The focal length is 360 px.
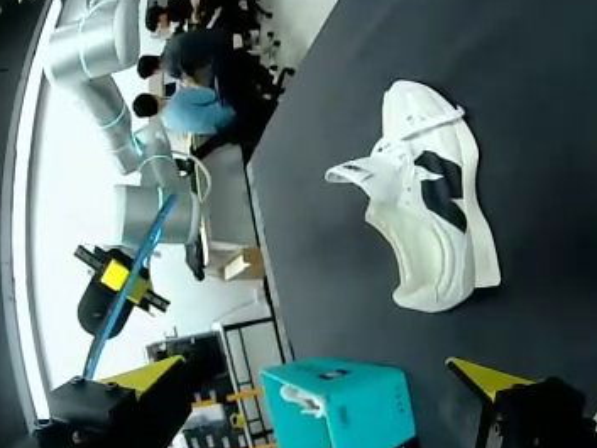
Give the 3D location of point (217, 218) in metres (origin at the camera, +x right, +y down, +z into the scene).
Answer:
(-0.844, -0.054, 3.655)

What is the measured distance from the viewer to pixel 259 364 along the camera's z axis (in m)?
3.33

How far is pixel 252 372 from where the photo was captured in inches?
129.23

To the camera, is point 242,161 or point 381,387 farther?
point 242,161

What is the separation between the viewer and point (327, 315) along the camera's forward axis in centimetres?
80.6

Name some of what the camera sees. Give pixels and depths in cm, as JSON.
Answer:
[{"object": "teal shoebox", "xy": [349, 447], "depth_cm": 47.6}]

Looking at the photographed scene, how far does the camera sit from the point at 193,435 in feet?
8.13

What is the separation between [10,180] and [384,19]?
3.35 meters

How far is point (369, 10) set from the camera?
51.9cm

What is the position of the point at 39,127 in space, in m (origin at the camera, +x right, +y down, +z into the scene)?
(-2.823, -1.051, 3.036)

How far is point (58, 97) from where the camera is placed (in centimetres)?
318.5

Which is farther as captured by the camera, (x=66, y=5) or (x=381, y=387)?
(x=66, y=5)

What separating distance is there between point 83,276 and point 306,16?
2953 millimetres

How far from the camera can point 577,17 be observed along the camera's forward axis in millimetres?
219

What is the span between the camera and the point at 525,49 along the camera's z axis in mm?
287

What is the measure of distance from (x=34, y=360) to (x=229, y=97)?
276.0cm

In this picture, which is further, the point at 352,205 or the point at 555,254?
the point at 352,205

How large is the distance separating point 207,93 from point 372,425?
2.48m
